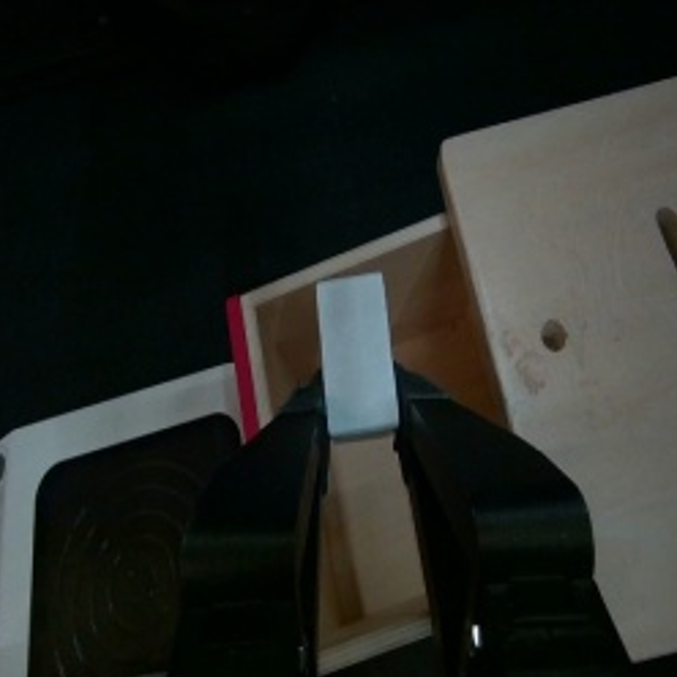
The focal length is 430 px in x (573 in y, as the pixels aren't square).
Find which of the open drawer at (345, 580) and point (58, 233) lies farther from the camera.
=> Point (58, 233), it's more distant.
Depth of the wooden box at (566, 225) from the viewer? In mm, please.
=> About 173 mm from the camera.
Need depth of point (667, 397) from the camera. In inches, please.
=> Maybe 5.9 in.
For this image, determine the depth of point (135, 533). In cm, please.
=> Roughly 22.7 cm from the viewpoint.
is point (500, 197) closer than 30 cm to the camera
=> Yes
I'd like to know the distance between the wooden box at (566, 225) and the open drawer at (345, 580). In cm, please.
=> Best guess: 16.4 cm.
